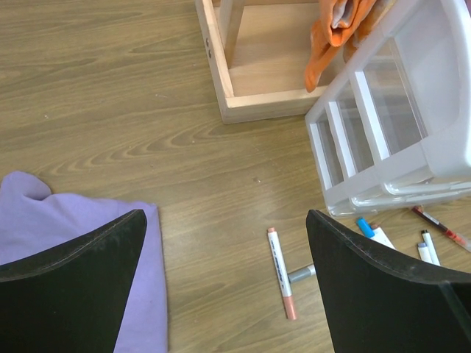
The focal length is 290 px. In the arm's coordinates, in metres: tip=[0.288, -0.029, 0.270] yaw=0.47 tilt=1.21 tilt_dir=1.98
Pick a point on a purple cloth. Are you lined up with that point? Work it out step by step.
Purple cloth: at (40, 220)
Going straight down, the gripper lands at: (203, 254)
Gap right in the picture ≈ -0.187 m
Gap up in the picture ≈ 0.031 m
Picture right, in the arm's axes = (cos(yaw), sin(yaw)) = (cos(0.47), sin(0.47)) = (0.892, 0.453)
Picture up, in the arm's axes = (-sin(yaw), cos(yaw)) = (-0.453, 0.892)
Move = gap right × picture right + gap up × picture up = -0.187 × (0.892, 0.453) + 0.031 × (-0.453, 0.892) = (-0.181, -0.057) m
Goal = tip + move = (0.288, -0.029) + (-0.181, -0.057) = (0.107, -0.086) m
Length of the move = √((-0.181)² + (-0.057)²) = 0.190 m
Lined up (within 0.02 m)? 0.190 ≥ 0.02, so no
